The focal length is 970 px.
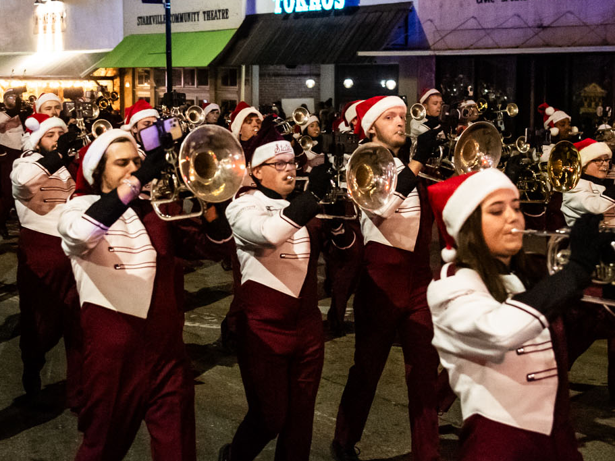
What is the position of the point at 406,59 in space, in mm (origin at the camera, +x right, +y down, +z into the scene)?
(2241, -3911, 22301)

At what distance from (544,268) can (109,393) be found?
2015 millimetres

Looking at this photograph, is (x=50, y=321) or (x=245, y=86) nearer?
(x=50, y=321)

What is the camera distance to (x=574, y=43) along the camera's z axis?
62.5 feet

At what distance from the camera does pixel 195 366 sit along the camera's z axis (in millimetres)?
7942

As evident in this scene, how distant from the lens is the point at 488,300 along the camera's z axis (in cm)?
319

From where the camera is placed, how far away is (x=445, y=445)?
20.7 ft

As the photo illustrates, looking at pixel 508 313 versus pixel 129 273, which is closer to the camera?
pixel 508 313

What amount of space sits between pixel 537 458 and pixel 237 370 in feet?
16.4

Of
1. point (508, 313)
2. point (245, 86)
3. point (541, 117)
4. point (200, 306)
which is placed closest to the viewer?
point (508, 313)

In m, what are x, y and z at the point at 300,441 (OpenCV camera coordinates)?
(-0.04, 1.05, 4.93)

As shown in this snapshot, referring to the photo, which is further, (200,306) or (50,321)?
(200,306)

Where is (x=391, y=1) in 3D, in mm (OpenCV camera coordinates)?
(1962, -5366, 22686)

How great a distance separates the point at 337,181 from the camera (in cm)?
592

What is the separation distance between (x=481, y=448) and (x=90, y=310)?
1999 millimetres

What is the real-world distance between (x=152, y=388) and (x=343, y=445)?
1710 mm

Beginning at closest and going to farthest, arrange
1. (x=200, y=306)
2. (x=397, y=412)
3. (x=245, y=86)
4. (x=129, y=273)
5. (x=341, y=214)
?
(x=129, y=273) < (x=341, y=214) < (x=397, y=412) < (x=200, y=306) < (x=245, y=86)

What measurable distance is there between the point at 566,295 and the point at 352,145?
10.9 m

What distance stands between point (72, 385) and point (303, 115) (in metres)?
7.90

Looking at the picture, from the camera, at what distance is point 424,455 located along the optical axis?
5.25m

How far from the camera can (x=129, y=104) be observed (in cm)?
3131

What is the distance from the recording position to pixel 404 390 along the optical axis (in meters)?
7.39

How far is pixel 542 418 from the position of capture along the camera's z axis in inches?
125
